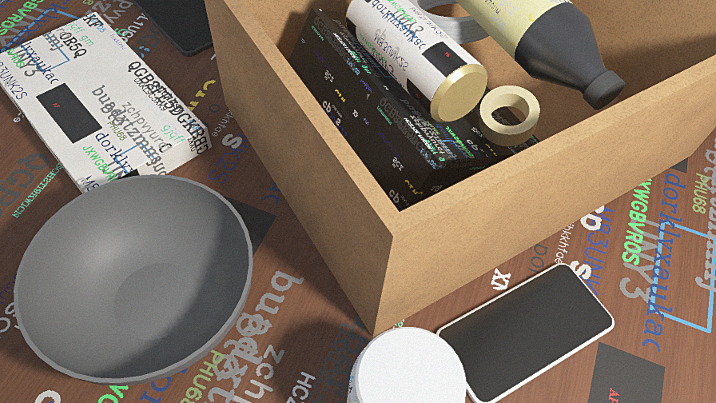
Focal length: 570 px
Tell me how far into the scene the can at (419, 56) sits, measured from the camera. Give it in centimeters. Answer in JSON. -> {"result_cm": 43.0}
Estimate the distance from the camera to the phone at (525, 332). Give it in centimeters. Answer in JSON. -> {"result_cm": 48.1}
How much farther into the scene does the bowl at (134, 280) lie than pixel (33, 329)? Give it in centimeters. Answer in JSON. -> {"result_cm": 7.6}
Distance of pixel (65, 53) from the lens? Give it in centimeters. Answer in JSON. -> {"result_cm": 60.2}
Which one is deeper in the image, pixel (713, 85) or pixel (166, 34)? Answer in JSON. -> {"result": "pixel (166, 34)"}
